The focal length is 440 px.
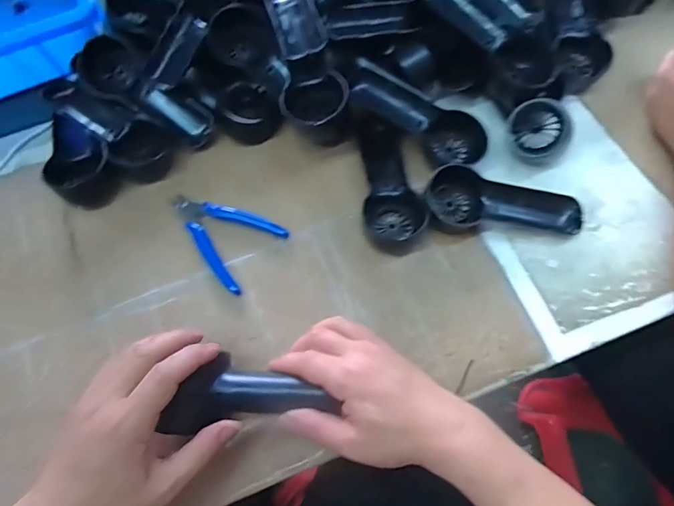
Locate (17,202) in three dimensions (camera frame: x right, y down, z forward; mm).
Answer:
(-426, -67, 579)

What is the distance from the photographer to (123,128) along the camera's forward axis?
1.526 ft

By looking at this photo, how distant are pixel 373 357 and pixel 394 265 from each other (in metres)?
0.114

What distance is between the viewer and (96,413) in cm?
29.0

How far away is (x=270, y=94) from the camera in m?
0.453

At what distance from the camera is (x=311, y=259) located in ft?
1.396

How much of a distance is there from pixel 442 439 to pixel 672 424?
0.428 metres

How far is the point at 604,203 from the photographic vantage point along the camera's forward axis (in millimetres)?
433

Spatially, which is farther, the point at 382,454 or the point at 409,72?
the point at 409,72

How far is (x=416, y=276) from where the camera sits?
414 millimetres

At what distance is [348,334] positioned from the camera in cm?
35.7

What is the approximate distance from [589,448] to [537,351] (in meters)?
0.858

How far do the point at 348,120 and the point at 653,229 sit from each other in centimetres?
31.7

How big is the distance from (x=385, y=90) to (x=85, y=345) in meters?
0.386

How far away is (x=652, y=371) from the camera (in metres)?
0.558

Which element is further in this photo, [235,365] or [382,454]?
[235,365]

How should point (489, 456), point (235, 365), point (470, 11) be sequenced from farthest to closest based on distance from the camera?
1. point (470, 11)
2. point (235, 365)
3. point (489, 456)

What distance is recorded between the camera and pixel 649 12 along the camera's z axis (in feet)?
1.677

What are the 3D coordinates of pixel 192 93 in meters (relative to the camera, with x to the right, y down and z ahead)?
(-0.151, -0.167, 0.457)

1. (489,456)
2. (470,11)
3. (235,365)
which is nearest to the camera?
(489,456)

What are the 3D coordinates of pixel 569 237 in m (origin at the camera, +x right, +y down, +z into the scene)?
(0.226, -0.015, 0.423)

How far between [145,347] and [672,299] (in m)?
0.452
